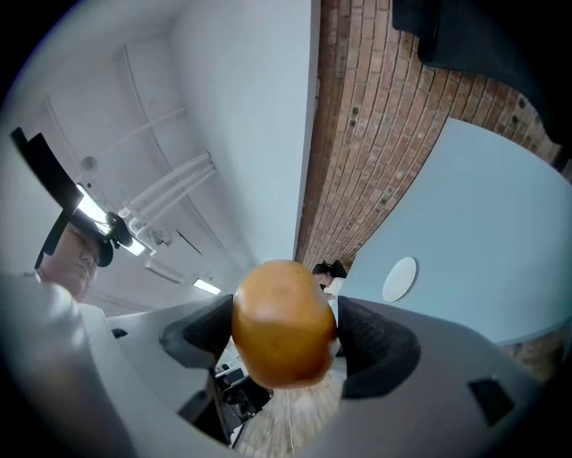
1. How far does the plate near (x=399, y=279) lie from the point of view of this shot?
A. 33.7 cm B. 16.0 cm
A
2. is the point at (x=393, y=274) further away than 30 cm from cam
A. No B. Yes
B
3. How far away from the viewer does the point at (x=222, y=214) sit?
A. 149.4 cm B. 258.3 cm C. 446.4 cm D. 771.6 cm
B
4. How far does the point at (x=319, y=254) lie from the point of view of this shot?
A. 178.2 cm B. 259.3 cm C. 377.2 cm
A
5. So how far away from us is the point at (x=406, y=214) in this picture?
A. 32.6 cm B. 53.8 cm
B
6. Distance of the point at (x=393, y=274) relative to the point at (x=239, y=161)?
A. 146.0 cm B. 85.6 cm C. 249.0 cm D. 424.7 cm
A
